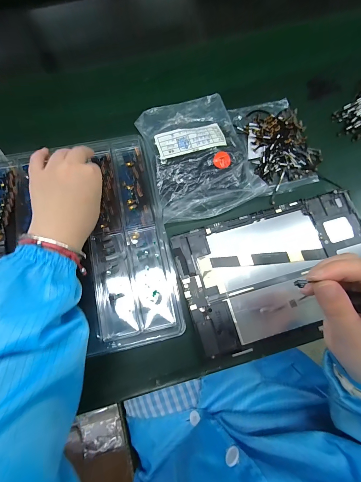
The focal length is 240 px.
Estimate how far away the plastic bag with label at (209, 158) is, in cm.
33.6
